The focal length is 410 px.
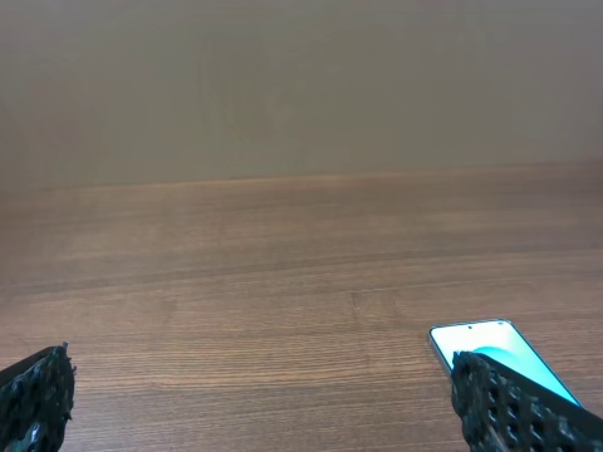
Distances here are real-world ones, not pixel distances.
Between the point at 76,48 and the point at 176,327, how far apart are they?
40.6 centimetres

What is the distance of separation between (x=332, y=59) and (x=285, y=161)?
156mm

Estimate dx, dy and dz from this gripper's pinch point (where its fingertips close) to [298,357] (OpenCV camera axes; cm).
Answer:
(0.5, 6.9, 22.6)

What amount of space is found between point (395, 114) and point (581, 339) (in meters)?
0.371

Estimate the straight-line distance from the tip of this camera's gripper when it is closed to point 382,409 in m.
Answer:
0.217

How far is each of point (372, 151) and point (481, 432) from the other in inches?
22.00

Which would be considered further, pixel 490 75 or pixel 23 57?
pixel 490 75

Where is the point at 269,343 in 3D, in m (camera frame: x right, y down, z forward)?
(-0.027, 0.096, 0.334)

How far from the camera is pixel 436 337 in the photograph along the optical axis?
330 millimetres

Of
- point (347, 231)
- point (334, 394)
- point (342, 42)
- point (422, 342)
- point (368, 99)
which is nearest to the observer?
point (334, 394)

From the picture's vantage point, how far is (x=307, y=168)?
62.6 centimetres

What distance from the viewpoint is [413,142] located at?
62.2 cm

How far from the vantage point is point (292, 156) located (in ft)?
2.015

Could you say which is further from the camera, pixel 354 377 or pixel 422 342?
pixel 422 342

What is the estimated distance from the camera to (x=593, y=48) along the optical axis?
0.580 meters

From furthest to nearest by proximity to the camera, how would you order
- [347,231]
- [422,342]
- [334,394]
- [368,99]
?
[368,99], [347,231], [422,342], [334,394]

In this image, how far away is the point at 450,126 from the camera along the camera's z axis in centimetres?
61.5

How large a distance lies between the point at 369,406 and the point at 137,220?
37.1cm

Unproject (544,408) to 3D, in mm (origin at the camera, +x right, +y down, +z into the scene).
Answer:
(41, 31, 72)

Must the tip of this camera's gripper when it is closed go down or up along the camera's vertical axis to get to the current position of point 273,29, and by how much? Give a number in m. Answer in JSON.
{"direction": "up", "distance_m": 0.289}

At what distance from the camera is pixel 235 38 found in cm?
52.6

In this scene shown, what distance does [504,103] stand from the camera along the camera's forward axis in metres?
0.607

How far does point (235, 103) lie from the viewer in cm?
56.7

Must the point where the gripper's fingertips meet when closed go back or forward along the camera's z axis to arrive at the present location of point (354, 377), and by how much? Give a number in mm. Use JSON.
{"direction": "forward", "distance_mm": 210}

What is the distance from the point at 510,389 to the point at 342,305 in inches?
11.66

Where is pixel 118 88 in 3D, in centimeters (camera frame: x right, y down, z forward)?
(-25.1, -18.9, 54.1)
